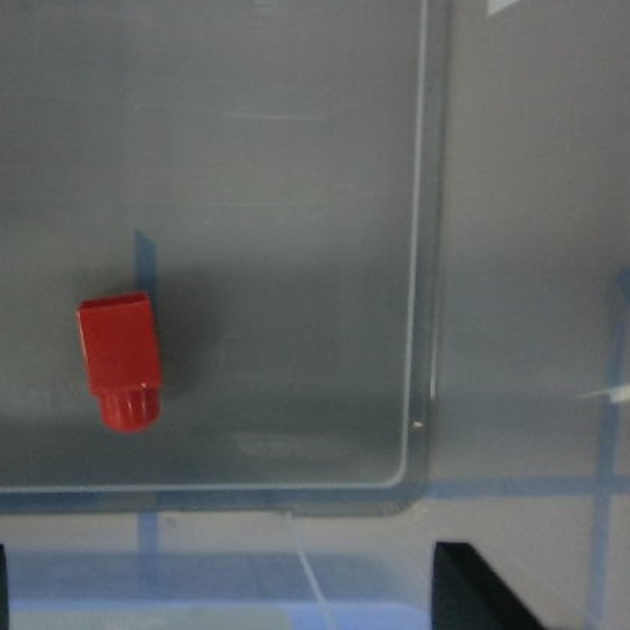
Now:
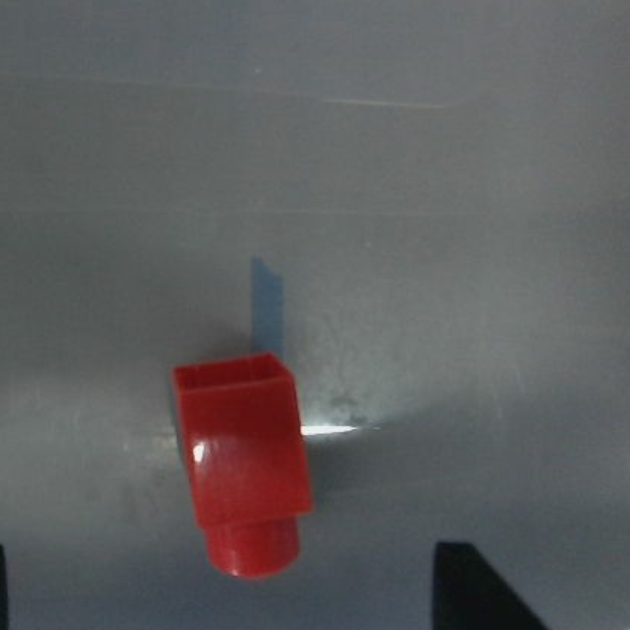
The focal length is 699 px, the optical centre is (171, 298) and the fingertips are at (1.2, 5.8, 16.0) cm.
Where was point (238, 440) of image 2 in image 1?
[116, 341]
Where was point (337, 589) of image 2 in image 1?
[192, 448]
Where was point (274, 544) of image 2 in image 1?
[143, 408]
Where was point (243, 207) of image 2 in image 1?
[128, 198]
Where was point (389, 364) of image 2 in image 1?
[224, 301]
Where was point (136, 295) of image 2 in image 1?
[57, 254]
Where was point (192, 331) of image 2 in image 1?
[94, 278]
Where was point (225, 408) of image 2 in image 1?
[107, 321]
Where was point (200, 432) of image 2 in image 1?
[91, 336]
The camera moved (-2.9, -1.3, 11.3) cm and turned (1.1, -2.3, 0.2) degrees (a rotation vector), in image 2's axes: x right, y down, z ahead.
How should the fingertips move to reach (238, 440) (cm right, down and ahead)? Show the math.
Match in image 1: (116, 341)
Lens distortion: small
With the camera's turn undone = (116, 341) rotated by (-1.1, 2.3, -0.2) degrees = (144, 355)
Shift in x = 144 - 238 = -94 px
Pixels from centre = 144 - 171 = -27 px
Depth = (focal length * move right - pixels from centre * move ahead) / shift = (699 * (-2.9) - (-27) * 11.3) / (-94) = (-2027.1 - (-305.1)) / (-94) = -1722 / (-94) = 18.3 cm
Right of the camera = (x - centre x) * depth / focal length = (238 - 171) * 18.3 / 699 = 1.8 cm
Down from the camera = (y - centre y) * depth / focal length = (440 - 298) * 18.3 / 699 = 3.7 cm
Offset = (right, down, depth) - fingertips = (1.8, 3.7, 18.3) - (1.2, 5.8, 16.0) = (0.6, -2.1, 2.3) cm
Between the fingers? no
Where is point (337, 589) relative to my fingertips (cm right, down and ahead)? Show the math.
Match in image 1: (192, 448)
Lens distortion: small
With the camera's turn undone = (192, 448) rotated by (-1.1, 2.3, -0.2) degrees = (221, 462)
Shift in y = 462 - 589 = -127 px
Pixels from centre = 462 - 298 = 164 px
Depth = (focal length * move down - pixels from centre * move ahead) / shift = (699 * (-1.3) - 164 * 11.3) / (-127) = (-908.7 - 1853.2) / (-127) = -2761.9 / (-127) = 21.7 cm
Right of the camera = (x - centre x) * depth / focal length = (337 - 171) * 21.7 / 699 = 5.2 cm
Down from the camera = (y - centre y) * depth / focal length = (589 - 298) * 21.7 / 699 = 9.0 cm
Offset = (right, down, depth) - fingertips = (5.2, 9.0, 21.7) - (1.2, 5.8, 16.0) = (4.0, 3.2, 5.7) cm
Between the fingers? no
